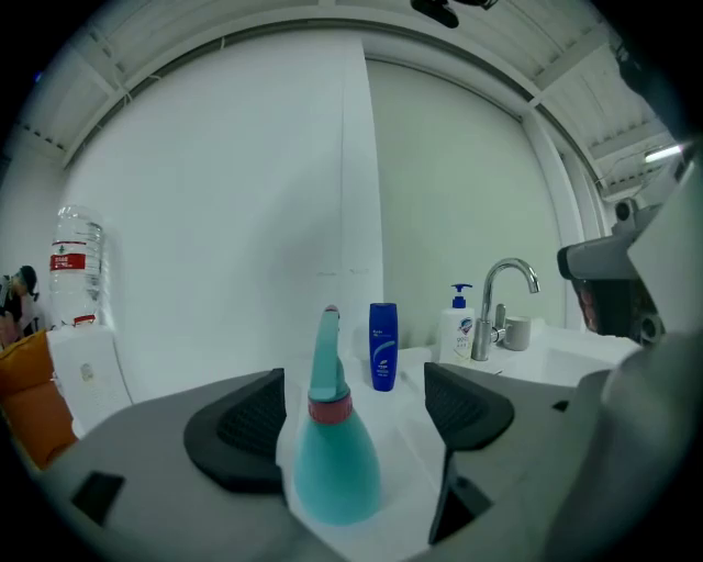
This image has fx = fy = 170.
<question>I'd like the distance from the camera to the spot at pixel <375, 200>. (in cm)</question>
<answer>38.6 cm</answer>
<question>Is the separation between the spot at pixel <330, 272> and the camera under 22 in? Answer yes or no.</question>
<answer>yes</answer>
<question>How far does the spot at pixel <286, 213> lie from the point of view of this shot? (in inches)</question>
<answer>14.2 in</answer>
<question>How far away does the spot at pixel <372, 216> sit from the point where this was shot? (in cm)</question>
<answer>38.5 cm</answer>
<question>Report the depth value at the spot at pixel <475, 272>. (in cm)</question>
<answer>57.3 cm</answer>
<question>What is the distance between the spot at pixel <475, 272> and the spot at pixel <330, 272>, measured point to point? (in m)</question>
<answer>0.572 m</answer>
